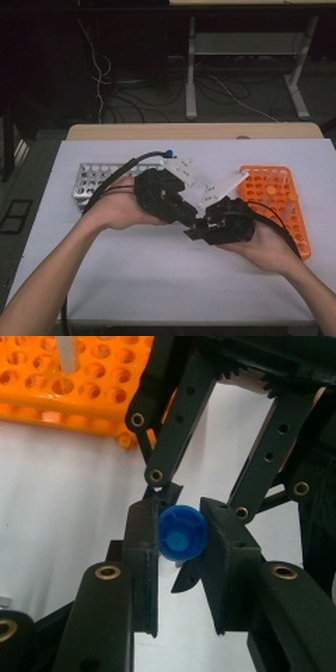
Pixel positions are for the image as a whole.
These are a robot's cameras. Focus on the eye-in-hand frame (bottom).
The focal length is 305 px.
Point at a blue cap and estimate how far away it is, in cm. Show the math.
Pixel: (182, 534)
Endpoints: (182, 505), (182, 562)
Apparent size = 562 - 505 = 57 px
Real size ≈ 1.8 cm
Distance from the camera = focal length × real size / apparent size = 305 × 1.8 / 57 = 9.6 cm
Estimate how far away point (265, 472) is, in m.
0.110
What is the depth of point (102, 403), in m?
0.248
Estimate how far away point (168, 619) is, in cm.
24.0
